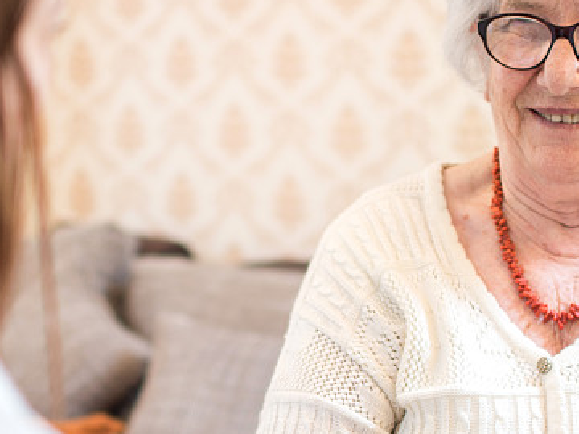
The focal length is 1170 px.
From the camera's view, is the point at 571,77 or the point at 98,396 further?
the point at 98,396

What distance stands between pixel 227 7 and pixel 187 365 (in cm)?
100

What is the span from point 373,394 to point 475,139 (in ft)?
4.65

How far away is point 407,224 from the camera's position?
1.54 metres

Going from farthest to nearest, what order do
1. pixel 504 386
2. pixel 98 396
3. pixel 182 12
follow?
pixel 182 12 > pixel 98 396 > pixel 504 386

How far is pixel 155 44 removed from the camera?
298 cm

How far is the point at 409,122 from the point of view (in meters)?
2.78

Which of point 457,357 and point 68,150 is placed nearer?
point 457,357

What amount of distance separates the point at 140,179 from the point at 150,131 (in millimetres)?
127

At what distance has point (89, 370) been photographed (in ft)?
8.20

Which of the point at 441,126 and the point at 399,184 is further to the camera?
the point at 441,126

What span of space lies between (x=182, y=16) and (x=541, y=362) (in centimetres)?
180

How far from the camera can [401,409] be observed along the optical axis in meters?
1.45

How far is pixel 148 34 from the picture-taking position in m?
2.99

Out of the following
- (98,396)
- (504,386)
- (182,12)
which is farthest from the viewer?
(182,12)

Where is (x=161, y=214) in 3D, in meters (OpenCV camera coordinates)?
(-0.33, -0.01, 3.02)

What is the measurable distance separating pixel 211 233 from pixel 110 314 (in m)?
0.42

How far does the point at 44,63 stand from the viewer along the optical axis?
755 millimetres

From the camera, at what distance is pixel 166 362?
7.86 ft

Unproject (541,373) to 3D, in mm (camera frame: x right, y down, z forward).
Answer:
(298, 186, 1395)

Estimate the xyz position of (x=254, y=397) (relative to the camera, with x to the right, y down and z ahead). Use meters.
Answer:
(-0.07, 0.35, 2.29)

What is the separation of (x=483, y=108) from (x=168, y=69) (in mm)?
806

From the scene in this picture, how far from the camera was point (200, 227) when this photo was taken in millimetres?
2992
